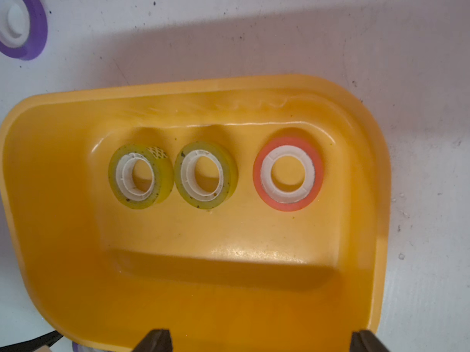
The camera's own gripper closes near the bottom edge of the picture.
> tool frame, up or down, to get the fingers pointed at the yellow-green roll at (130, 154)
Move up.
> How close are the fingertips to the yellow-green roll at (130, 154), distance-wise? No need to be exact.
7 inches, roughly.
